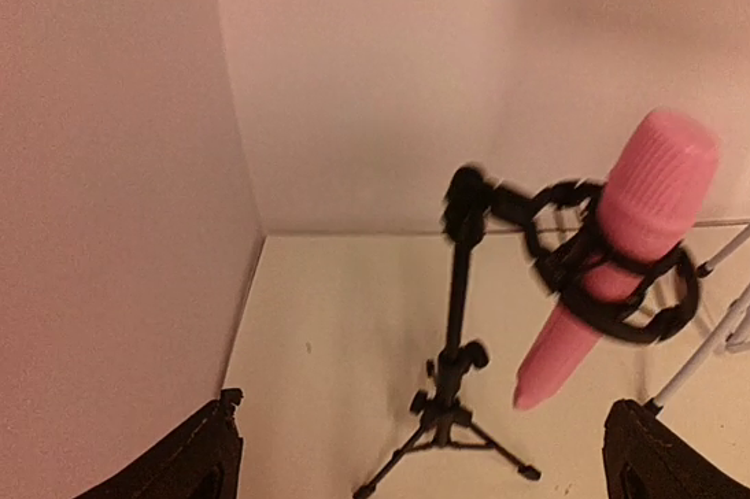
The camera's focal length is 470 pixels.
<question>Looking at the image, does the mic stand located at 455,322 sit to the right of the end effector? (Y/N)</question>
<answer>Y.</answer>
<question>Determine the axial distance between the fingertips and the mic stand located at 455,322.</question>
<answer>Around 15.8 cm forward.</answer>
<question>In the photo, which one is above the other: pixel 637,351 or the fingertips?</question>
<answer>Pixel 637,351 appears above the fingertips in the photo.</answer>
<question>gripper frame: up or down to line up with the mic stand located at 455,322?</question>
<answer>It's down in the gripper's frame.</answer>
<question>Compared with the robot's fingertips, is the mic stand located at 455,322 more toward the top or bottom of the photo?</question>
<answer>The mic stand located at 455,322 is closer to the top edge than the robot's fingertips.</answer>
